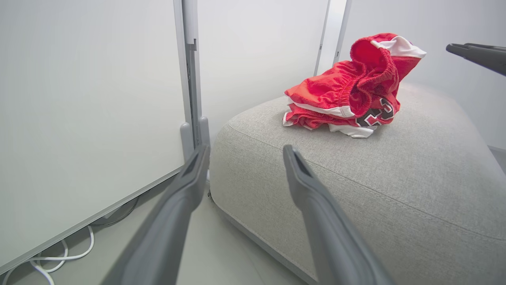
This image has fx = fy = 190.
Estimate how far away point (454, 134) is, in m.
0.379
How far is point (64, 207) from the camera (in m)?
0.442
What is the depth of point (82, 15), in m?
0.368
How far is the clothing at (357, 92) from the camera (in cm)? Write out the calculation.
True size ≈ 14.1 cm
Opposite edges: (336, 62), (380, 125)
Apparent size = √((380 − 336)² + (125 − 62)²) = 77 px
Depth = focal length × true size ÷ apparent size = 190 × 14.1 ÷ 77 = 34.8 cm
